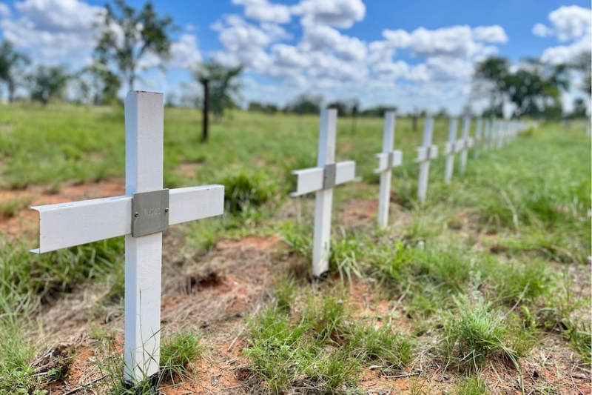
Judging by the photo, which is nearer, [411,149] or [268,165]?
[268,165]

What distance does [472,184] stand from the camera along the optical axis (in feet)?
16.6

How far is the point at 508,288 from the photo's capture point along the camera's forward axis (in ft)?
7.28

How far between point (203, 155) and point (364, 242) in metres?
5.01

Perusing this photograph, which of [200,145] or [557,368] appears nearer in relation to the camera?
[557,368]

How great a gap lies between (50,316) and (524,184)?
472 cm

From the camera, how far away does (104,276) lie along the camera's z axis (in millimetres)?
2605

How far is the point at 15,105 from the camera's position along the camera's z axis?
18531 mm

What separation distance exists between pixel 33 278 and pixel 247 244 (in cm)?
139

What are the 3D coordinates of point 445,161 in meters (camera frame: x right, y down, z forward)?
(2.38, -0.57, 6.39)

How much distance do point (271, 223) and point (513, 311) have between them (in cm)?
201

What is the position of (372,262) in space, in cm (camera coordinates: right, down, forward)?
(50, 43, 261)

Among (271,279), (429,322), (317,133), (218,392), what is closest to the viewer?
(218,392)

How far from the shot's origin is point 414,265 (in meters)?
2.55

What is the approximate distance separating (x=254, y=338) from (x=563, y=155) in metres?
8.50

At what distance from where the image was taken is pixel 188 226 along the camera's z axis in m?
3.44

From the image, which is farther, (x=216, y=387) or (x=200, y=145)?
(x=200, y=145)

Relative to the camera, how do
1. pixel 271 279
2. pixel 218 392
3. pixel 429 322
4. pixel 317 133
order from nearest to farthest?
pixel 218 392 → pixel 429 322 → pixel 271 279 → pixel 317 133

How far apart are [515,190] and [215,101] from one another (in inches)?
714

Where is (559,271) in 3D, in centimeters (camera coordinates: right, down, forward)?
(175, 49, 267)

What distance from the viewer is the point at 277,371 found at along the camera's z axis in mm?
1553

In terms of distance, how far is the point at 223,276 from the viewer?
253cm

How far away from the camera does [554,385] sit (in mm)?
1634
